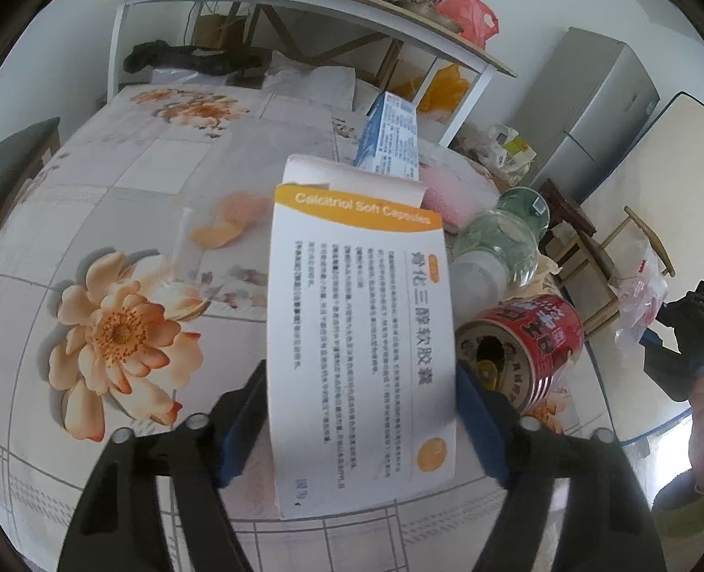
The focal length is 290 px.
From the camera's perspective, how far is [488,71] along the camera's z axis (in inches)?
20.22

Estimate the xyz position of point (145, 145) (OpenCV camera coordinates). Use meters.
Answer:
(-0.195, -0.133, 0.192)

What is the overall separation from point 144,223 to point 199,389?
0.115 metres

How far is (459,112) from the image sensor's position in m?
0.626

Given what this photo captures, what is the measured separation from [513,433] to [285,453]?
6.8cm

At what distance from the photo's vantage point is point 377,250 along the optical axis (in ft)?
0.333

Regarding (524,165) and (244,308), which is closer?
(244,308)

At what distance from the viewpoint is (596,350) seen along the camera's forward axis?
3.550 ft

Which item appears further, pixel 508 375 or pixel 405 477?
pixel 508 375

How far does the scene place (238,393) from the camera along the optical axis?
0.085 metres

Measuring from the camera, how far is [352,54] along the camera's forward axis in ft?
4.039

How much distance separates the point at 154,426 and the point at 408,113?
0.276 m

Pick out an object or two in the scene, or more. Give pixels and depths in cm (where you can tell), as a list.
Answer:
- floral tablecloth (127, 177): 16.1 cm
- green label (522, 204): 24.3 cm
- clear bag (225, 223)
- blue box (392, 135): 18.5 cm
- chair (605, 279)
- white shelf table (313, 5)

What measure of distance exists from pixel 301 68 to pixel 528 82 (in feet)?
5.312

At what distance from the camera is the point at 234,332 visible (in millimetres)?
129

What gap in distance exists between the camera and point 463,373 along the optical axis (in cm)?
9.9

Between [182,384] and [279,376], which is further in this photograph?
[182,384]

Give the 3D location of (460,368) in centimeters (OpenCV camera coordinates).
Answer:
(4.2, 3.2, 10.1)
